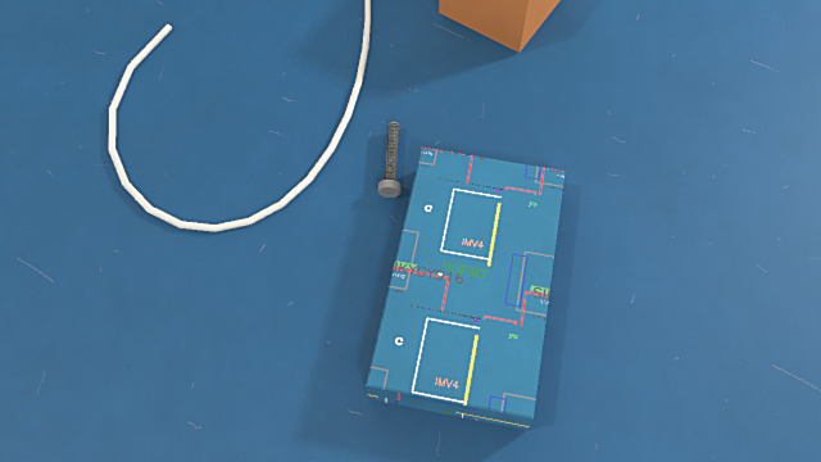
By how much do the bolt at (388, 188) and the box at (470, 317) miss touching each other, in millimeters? ~7 millimeters
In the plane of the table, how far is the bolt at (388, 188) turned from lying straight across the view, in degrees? ~87°
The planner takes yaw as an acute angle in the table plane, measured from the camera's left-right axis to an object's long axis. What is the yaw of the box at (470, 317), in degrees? ~79°
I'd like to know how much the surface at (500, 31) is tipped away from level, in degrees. ~90°
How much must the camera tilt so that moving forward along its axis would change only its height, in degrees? ~28°
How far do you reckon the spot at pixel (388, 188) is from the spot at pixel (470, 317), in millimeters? ~82 millimeters
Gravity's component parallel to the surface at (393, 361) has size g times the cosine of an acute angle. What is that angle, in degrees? ~90°
